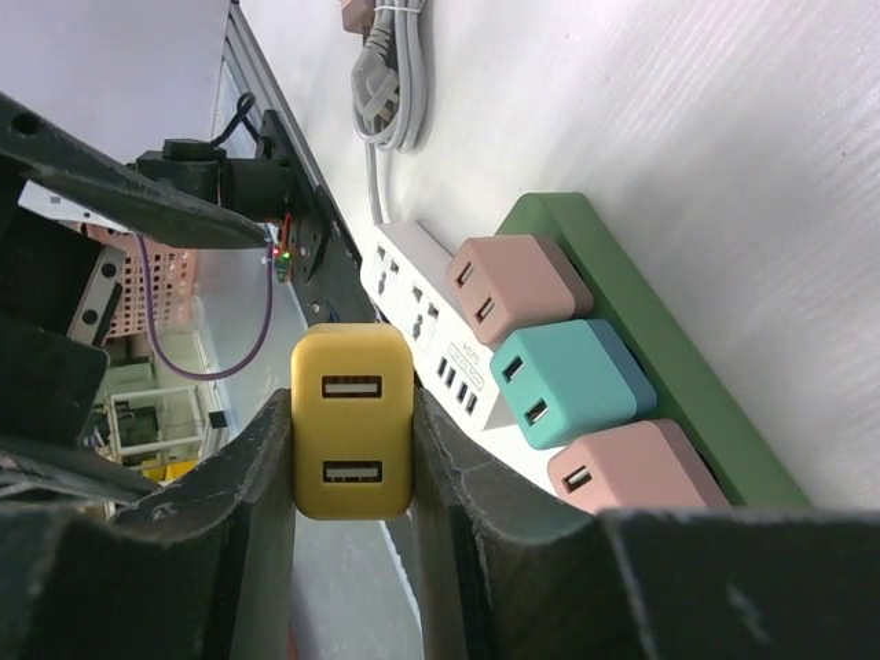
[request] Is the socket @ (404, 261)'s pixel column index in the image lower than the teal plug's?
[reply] yes
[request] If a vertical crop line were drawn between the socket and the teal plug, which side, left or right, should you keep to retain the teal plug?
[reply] right
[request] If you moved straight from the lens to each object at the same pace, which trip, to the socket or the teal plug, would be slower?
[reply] the socket
